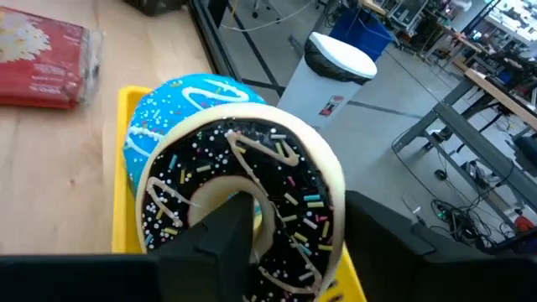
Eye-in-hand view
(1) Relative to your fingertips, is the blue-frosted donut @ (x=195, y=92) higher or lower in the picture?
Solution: higher
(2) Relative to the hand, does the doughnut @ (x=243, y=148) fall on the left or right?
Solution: left
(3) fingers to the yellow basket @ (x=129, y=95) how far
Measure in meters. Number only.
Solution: 0.109
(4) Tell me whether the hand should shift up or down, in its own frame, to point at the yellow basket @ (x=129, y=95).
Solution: up
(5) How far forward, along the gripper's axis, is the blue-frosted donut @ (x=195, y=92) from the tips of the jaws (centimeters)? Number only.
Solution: 3.5
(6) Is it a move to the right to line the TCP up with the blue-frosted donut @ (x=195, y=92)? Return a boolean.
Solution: false
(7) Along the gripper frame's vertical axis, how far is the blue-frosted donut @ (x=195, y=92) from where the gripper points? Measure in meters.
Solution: up 0.037
